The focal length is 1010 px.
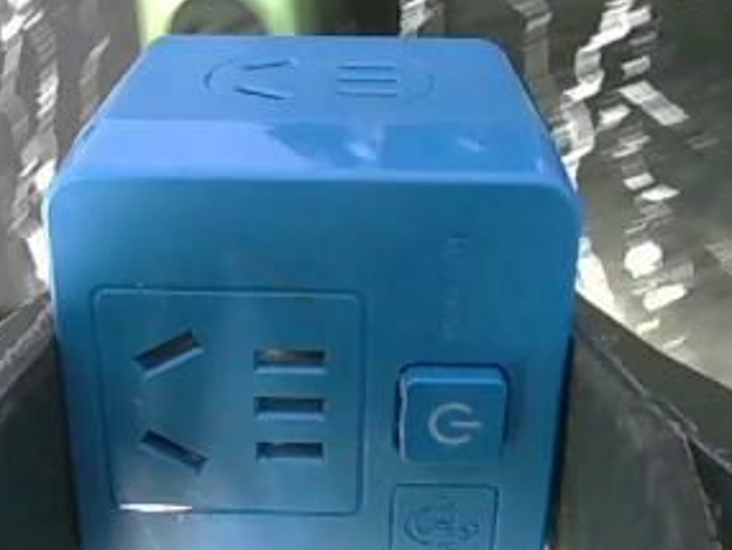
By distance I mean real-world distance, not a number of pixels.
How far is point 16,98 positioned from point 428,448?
37.4 cm

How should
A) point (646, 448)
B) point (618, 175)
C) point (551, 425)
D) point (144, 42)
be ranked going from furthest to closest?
point (144, 42)
point (618, 175)
point (551, 425)
point (646, 448)

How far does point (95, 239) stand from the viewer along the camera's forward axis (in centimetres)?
10.6

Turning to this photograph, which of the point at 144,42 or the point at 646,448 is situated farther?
the point at 144,42

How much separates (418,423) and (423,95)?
40 mm

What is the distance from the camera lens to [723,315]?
0.286m

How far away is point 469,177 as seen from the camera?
102mm

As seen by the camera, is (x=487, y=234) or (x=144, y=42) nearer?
(x=487, y=234)

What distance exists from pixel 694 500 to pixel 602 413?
2.6 centimetres

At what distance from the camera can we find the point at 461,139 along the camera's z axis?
0.111 meters

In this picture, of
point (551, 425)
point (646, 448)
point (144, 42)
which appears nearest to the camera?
point (646, 448)

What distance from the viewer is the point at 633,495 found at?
98mm

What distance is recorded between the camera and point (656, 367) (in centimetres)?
10.7

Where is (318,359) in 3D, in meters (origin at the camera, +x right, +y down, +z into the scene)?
(-0.005, 0.009, 0.112)

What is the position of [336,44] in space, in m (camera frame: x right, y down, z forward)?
(-0.004, -0.034, 0.145)

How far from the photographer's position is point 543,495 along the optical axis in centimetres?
11.9

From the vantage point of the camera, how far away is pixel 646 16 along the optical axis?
0.937 feet

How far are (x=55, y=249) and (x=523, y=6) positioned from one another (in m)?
0.229

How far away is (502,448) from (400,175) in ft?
0.114

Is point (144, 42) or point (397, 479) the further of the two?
point (144, 42)

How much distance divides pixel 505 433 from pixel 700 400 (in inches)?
0.96

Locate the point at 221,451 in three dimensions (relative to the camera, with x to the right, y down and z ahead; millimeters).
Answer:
(-17, 20, 117)

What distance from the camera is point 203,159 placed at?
0.345 feet
